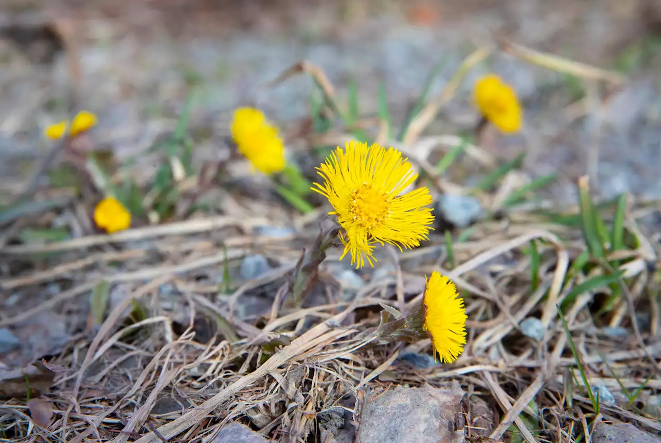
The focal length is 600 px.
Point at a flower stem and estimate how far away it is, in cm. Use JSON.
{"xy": [311, 264], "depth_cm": 13.8}
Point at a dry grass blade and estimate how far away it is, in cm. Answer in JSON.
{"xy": [561, 63], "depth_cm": 22.5}
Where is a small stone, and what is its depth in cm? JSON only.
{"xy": [459, 209], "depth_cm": 18.2}
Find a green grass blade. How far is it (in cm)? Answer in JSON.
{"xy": [579, 362], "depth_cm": 13.1}
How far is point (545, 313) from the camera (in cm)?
15.4
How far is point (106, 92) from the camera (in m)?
0.280
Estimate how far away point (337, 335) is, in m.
0.138
